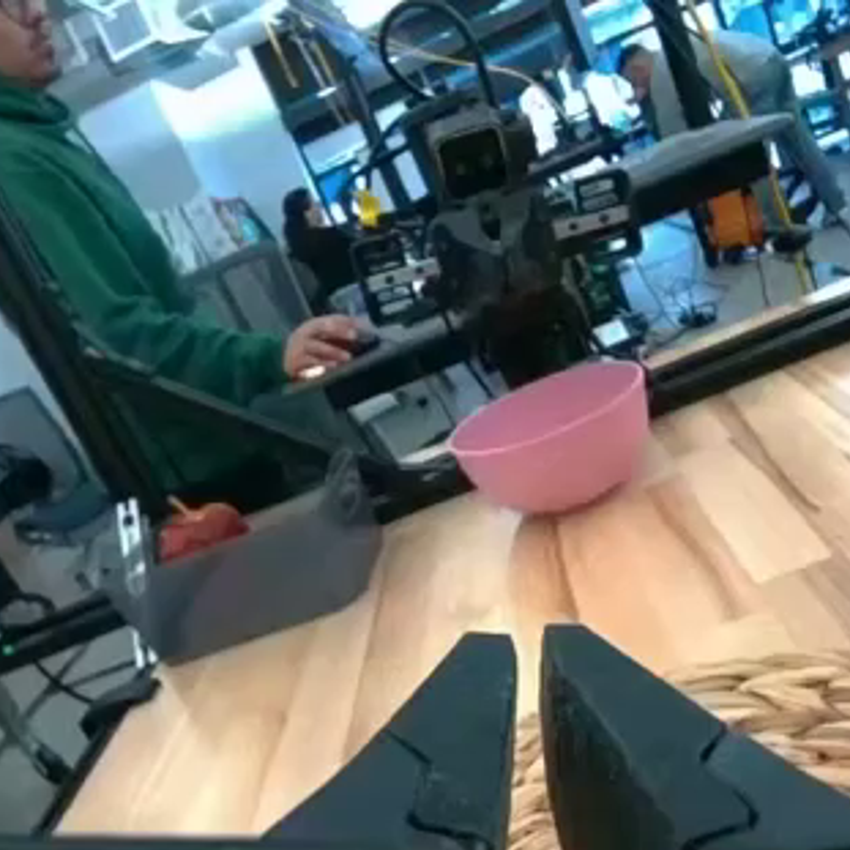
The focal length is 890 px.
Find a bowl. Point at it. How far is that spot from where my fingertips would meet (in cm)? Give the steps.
Where the fingertips would meet: at (534, 649), depth ≈ 10.9 cm
Bowl: at (550, 446), depth ≈ 59.9 cm
Forward = object depth − fingertip depth = 59.9 − 10.9 = 49.0 cm
Right of the fingertips ≈ 5.8 cm
Down from the fingertips ≈ -5.4 cm
Total distance = √(forward² + right² + down²) = √(49.0² + 5.8² + (-5.4)²) = 49.6 cm
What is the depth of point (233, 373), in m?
0.872
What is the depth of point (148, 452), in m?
0.794
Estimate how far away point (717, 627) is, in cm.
44.1
